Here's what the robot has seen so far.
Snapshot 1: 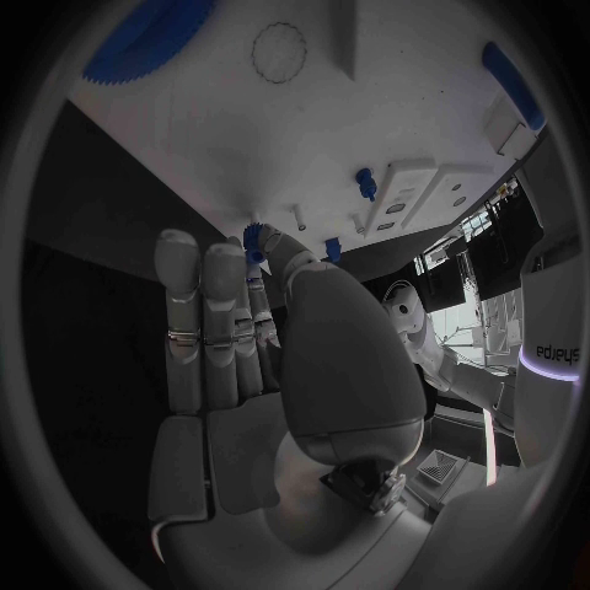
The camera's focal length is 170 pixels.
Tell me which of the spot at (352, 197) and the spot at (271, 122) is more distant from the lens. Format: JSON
{"answer": "spot at (352, 197)"}
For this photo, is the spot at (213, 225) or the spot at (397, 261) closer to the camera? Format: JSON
{"answer": "spot at (213, 225)"}
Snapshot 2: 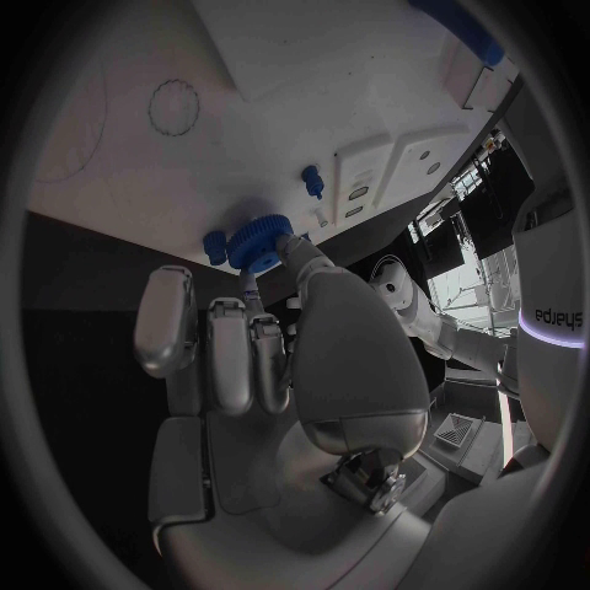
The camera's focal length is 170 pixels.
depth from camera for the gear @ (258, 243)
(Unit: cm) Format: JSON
{"answer_cm": 13.0}
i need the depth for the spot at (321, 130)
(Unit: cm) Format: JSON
{"answer_cm": 8.5}
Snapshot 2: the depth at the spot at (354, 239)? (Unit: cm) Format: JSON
{"answer_cm": 34.4}
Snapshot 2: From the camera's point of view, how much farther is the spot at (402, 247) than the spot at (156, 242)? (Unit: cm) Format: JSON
{"answer_cm": 122.9}
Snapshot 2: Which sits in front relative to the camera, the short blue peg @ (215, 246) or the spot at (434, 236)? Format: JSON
{"answer": "short blue peg @ (215, 246)"}
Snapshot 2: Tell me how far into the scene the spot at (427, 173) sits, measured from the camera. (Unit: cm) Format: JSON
{"answer_cm": 15.2}
